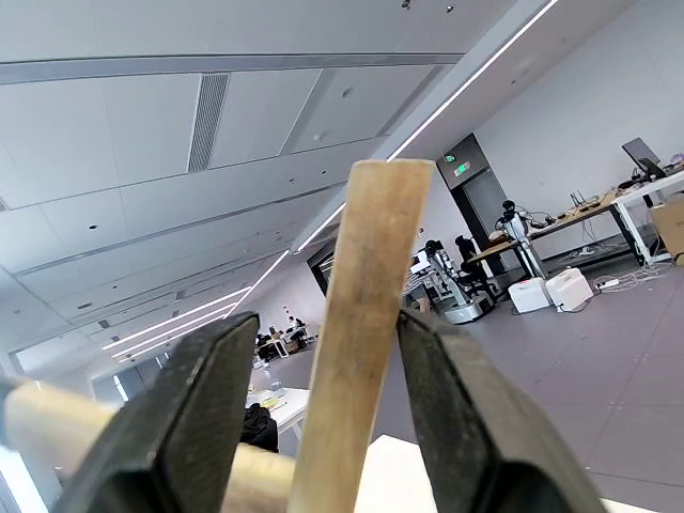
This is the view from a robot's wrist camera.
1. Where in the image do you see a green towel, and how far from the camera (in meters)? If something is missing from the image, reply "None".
None
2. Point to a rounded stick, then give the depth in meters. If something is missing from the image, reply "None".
(x=359, y=310), 0.094m
